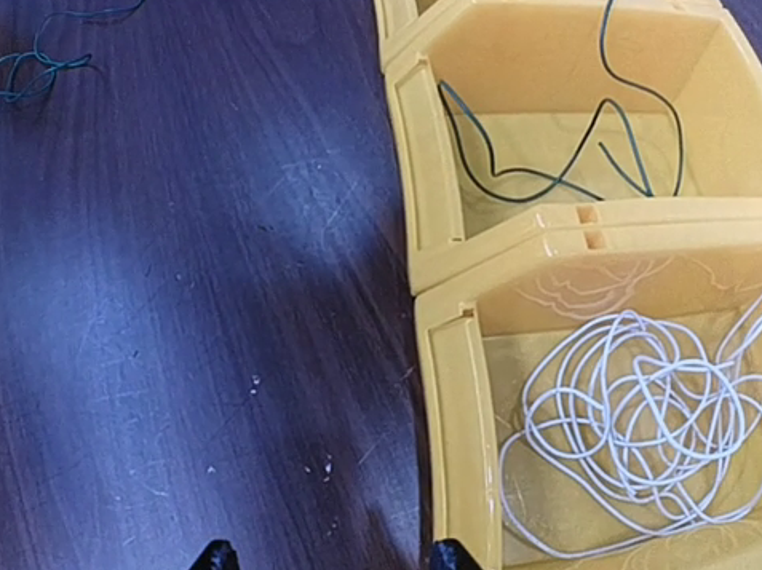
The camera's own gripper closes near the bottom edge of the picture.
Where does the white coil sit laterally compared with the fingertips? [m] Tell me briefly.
0.128 m right or so.
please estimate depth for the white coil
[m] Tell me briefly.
0.197 m.
